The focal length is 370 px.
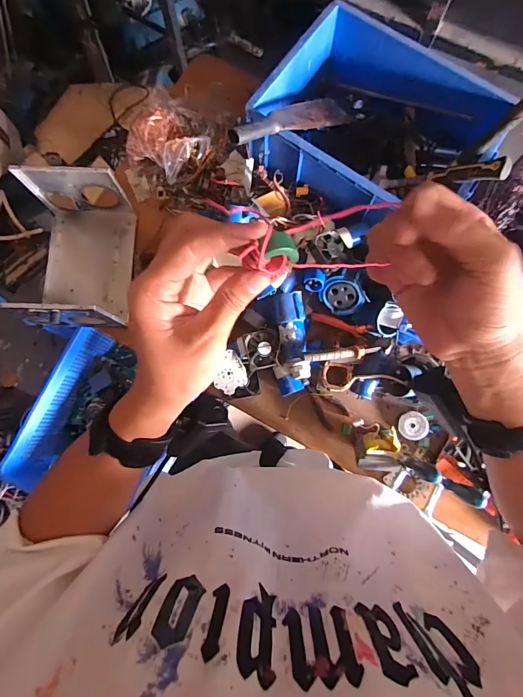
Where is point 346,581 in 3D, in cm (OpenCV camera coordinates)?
(6.7, 18.4, 29.1)

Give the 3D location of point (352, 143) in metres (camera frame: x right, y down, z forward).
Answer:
(0.228, -0.511, 0.919)

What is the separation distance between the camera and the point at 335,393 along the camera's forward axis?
85.3 cm

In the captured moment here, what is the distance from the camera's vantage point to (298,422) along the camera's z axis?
857 mm

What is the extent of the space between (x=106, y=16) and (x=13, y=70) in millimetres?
418

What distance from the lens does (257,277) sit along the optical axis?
217 mm

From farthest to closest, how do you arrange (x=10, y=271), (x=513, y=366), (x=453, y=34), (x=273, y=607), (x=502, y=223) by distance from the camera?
(x=10, y=271), (x=453, y=34), (x=502, y=223), (x=273, y=607), (x=513, y=366)

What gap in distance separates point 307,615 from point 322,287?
0.632 meters

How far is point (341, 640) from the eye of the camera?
0.237 m

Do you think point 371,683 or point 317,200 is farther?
point 317,200

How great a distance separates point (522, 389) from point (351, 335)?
0.587 m

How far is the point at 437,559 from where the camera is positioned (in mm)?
352

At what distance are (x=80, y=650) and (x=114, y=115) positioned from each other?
152.9 centimetres

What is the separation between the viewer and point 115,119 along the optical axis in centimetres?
131.4

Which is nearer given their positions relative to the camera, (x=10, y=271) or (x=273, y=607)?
(x=273, y=607)

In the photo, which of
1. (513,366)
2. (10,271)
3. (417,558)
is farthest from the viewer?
(10,271)

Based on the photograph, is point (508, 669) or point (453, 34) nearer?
point (508, 669)

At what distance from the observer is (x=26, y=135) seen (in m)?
1.414

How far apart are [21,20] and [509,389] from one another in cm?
228.9

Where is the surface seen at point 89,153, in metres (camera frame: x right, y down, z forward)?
(-0.616, -0.699, 1.317)

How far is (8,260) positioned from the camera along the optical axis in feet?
4.409

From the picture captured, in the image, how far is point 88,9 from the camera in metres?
1.380

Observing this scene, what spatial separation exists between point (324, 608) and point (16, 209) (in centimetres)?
145.2
